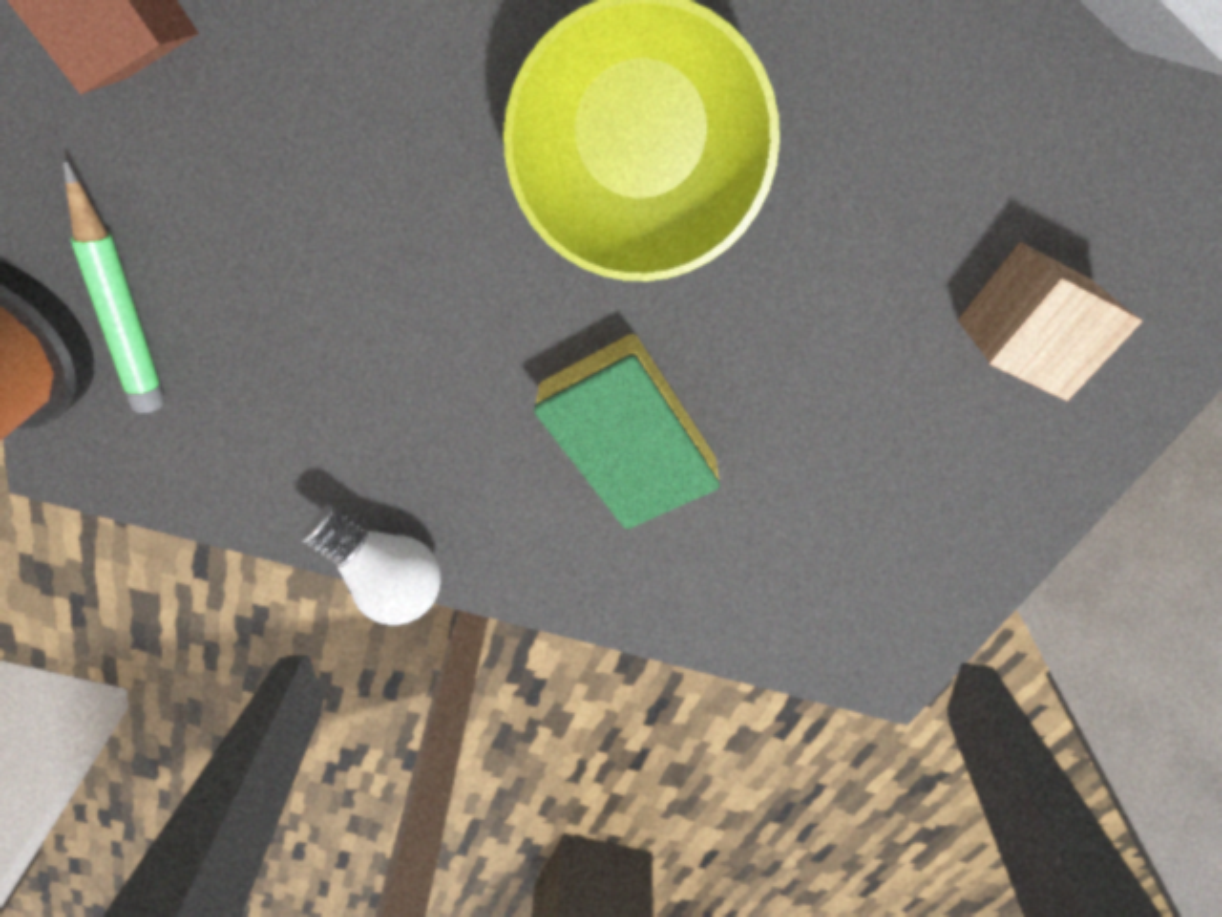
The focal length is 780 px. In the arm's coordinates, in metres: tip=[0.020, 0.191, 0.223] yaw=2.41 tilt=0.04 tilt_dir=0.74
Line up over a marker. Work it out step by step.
Marker: at (111, 300)
Going straight down, the gripper lands at: (636, 172)
Gap right in the image ≈ -0.249 m
Gap up in the image ≈ -0.055 m
Image right, in the arm's axes = (cos(yaw), sin(yaw)) = (cos(2.41), sin(2.41)) = (-0.744, 0.668)
Image up, in the arm's axes = (-sin(yaw), cos(yaw)) = (-0.668, -0.744)
Move = gap right * image right + gap up * image up = -0.249 * (-0.744, 0.668) + (-0.055) * (-0.668, -0.744) = (0.222, -0.125) m
Target = tip + move = (0.020, 0.191) + (0.222, -0.125) = (0.242, 0.066) m
Length of the move = sqrt(0.222^2 + (-0.125)^2) = 0.255 m
Lined up before moving (within 0.02 m)? 0.255 >= 0.02, so no
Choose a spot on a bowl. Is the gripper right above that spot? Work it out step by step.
Bowl: at (642, 138)
Going straight down, the gripper lands at: (636, 172)
Gap right in the image ≈ 0.002 m
Gap up in the image ≈ 0.014 m
Image right, in the arm's axes = (cos(yaw), sin(yaw)) = (cos(2.41), sin(2.41)) = (-0.744, 0.668)
Image up, in the arm's axes = (-sin(yaw), cos(yaw)) = (-0.668, -0.744)
Move = gap right * image right + gap up * image up = 0.002 * (-0.744, 0.668) + 0.014 * (-0.668, -0.744) = (-0.011, -0.009) m
Target = tip + move = (0.020, 0.191) + (-0.011, -0.009) = (0.009, 0.182) m
Length of the move = sqrt((-0.011)^2 + (-0.009)^2) = 0.014 m
Lined up (within 0.02 m)? 0.014 < 0.02, so yes
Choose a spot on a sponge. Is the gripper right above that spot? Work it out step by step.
Sponge: at (627, 432)
Going straight down, the gripper lands at: (636, 172)
Gap right in the image ≈ -0.004 m
Gap up in the image ≈ -0.121 m
Image right, in the arm's axes = (cos(yaw), sin(yaw)) = (cos(2.41), sin(2.41)) = (-0.744, 0.668)
Image up, in the arm's axes = (-sin(yaw), cos(yaw)) = (-0.668, -0.744)
Move = gap right * image right + gap up * image up = -0.004 * (-0.744, 0.668) + (-0.121) * (-0.668, -0.744) = (0.084, 0.087) m
Target = tip + move = (0.020, 0.191) + (0.084, 0.087) = (0.104, 0.278) m
Length of the move = sqrt(0.084^2 + 0.087^2) = 0.121 m
Lined up (within 0.02 m)? 0.121 >= 0.02, so no
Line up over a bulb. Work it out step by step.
Bulb: at (377, 566)
Going straight down, the gripper lands at: (636, 172)
Gap right in the image ≈ -0.143 m
Gap up in the image ≈ -0.203 m
Image right, in the arm's axes = (cos(yaw), sin(yaw)) = (cos(2.41), sin(2.41)) = (-0.744, 0.668)
Image up, in the arm's axes = (-sin(yaw), cos(yaw)) = (-0.668, -0.744)
Move = gap right * image right + gap up * image up = -0.143 * (-0.744, 0.668) + (-0.203) * (-0.668, -0.744) = (0.242, 0.056) m
Target = tip + move = (0.020, 0.191) + (0.242, 0.056) = (0.262, 0.247) m
Length of the move = sqrt(0.242^2 + 0.056^2) = 0.248 m
Lined up before moving (within 0.02 m)? 0.248 >= 0.02, so no
